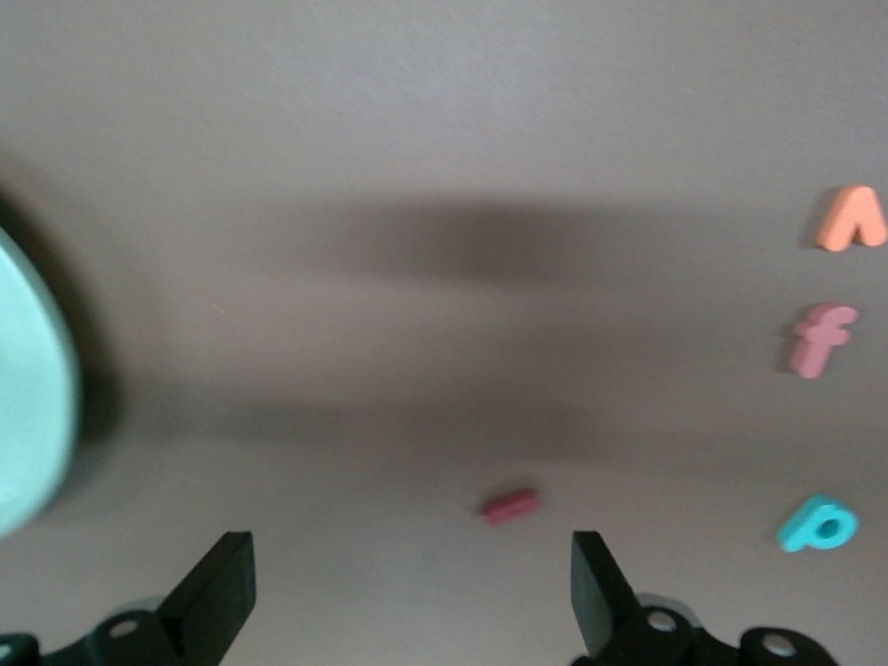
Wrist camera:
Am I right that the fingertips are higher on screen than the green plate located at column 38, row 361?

No

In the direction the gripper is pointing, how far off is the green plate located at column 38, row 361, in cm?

Roughly 7.1 centimeters

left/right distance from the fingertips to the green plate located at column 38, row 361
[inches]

6.6 inches left

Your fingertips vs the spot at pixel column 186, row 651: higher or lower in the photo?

Higher

